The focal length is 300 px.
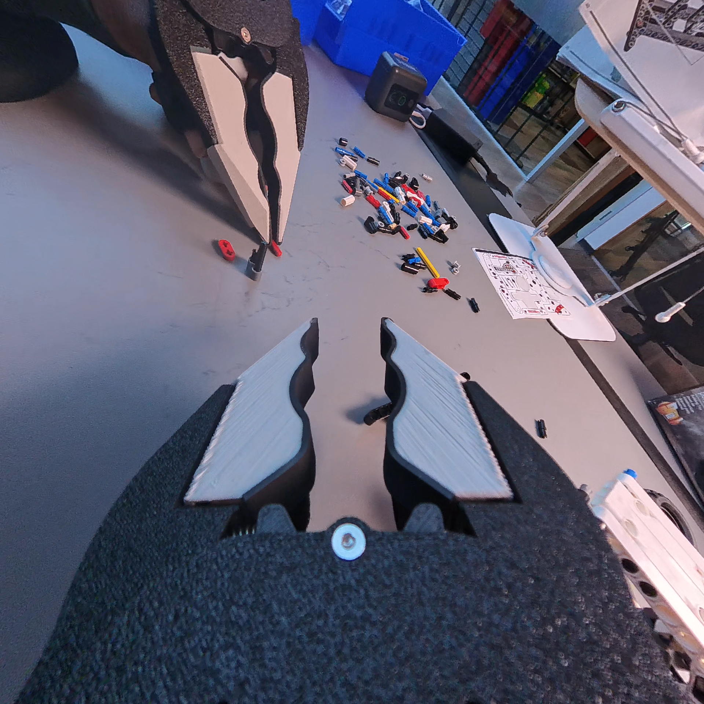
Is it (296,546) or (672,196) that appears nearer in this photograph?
(296,546)

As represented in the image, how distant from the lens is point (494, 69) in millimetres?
3791

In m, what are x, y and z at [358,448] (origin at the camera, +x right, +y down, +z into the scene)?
(0.004, 0.057, 0.175)

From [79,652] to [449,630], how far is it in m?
0.054

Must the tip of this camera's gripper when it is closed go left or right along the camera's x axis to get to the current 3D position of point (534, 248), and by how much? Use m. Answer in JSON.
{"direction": "right", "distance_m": 0.280}

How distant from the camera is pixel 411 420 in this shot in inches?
3.19

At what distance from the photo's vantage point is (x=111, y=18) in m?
0.176

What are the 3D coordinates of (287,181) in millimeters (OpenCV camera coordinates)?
(-46, -120, 208)

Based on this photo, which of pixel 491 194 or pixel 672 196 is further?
pixel 491 194

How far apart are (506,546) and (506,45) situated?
556.2 centimetres

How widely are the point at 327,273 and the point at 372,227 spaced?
0.086 meters

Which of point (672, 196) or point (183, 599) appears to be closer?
point (183, 599)

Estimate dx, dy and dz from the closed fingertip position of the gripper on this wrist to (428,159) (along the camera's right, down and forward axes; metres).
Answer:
(0.119, -0.284, 0.306)

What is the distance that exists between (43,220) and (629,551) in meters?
0.312

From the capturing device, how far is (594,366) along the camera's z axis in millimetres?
363

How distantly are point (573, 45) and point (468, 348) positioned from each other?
0.382m

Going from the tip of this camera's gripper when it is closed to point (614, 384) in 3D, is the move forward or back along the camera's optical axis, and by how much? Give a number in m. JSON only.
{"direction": "forward", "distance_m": 0.211}

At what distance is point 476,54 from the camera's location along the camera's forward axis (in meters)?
3.882

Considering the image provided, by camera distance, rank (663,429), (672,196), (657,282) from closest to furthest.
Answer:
(672,196) → (663,429) → (657,282)

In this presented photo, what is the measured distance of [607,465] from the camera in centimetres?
27.5

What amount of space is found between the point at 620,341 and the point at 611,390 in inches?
5.58

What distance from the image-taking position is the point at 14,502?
0.349ft

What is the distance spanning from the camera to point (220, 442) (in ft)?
0.244

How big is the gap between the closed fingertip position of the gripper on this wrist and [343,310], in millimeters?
74

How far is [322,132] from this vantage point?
34.8cm

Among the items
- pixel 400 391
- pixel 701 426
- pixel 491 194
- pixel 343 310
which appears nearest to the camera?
pixel 400 391

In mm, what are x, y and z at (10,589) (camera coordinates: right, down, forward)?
(-112, 78, 97)
